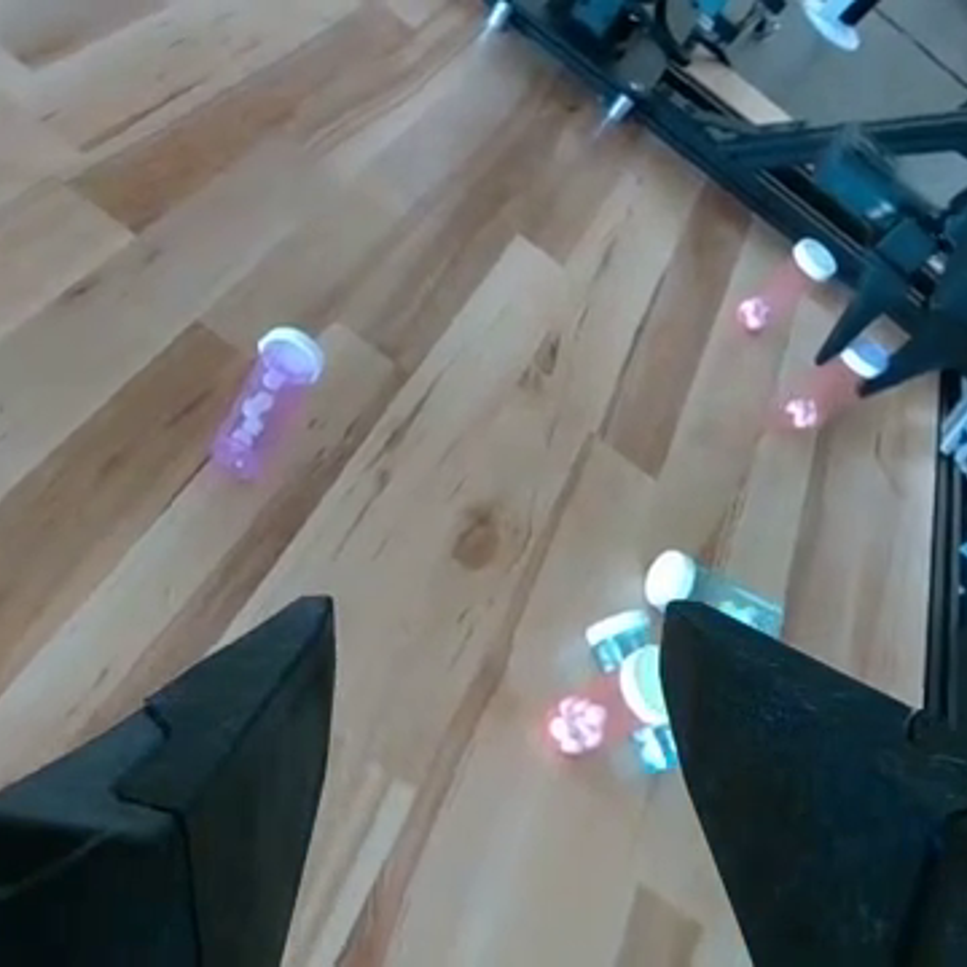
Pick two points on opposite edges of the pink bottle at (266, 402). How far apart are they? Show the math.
Actual size ≈ 6.5 cm
Opposite edges: (231, 473), (302, 332)
Apparent size = √((302 − 231)² + (473 − 332)²) = 158 px
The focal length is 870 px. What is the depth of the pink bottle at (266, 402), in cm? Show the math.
Depth = focal length × actual size ÷ apparent size = 870 × 6.5 ÷ 158 = 35.8 cm
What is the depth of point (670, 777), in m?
0.359
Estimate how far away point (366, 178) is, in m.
0.465
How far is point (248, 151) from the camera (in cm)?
43.4
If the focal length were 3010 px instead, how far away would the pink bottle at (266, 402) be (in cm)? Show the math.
Depth = focal length × actual size ÷ apparent size = 3010 × 6.5 ÷ 158 = 123.8 cm
